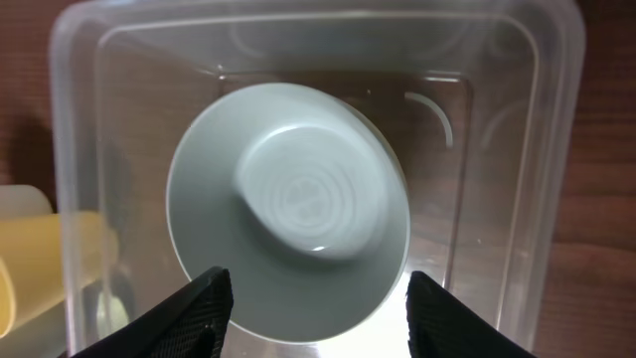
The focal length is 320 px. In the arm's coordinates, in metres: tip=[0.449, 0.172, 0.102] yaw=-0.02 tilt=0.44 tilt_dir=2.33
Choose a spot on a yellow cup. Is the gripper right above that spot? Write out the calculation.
Yellow cup: at (32, 289)
Where the gripper would land: (362, 227)
Offset right in the image ≈ -0.194 m
Offset up in the image ≈ -0.048 m
Image right, in the arm's axes = (cos(yaw), sin(yaw)) = (cos(-0.02), sin(-0.02)) = (1.000, -0.020)
Image up, in the arm's axes = (-sin(yaw), cos(yaw)) = (0.020, 1.000)
Move = offset right × image right + offset up × image up = -0.194 × (1.000, -0.020) + (-0.048) × (0.020, 1.000) = (-0.195, -0.044) m
Target = tip + move = (0.449, 0.172) + (-0.195, -0.044) = (0.254, 0.128) m
Length of the move = √((-0.195)² + (-0.044)²) = 0.200 m
Lined up (within 0.02 m)? 0.200 ≥ 0.02, so no
